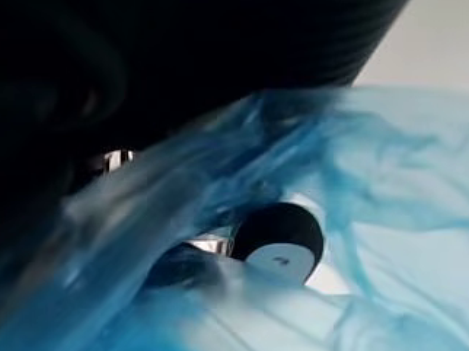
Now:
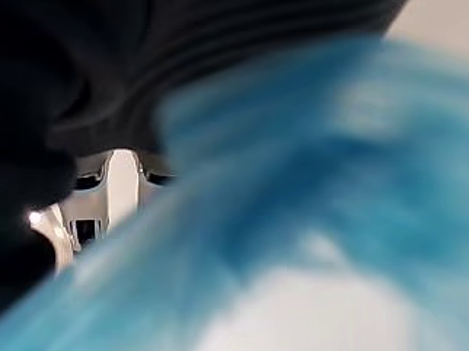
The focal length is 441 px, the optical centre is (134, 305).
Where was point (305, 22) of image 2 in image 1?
on the gripper
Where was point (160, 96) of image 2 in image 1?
on the gripper
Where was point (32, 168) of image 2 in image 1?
on the gripper
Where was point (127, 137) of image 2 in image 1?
on the gripper
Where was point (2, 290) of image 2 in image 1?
on the gripper
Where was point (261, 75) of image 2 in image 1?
on the gripper
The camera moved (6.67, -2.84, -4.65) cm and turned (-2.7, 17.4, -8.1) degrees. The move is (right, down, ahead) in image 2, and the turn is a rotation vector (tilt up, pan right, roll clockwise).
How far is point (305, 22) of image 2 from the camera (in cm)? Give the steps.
Match in image 1: it moves with the camera, so can't triangulate
Depth ~ 5.3 cm
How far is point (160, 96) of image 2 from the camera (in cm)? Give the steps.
Match in image 1: it moves with the camera, so can't triangulate
Depth ~ 6.1 cm
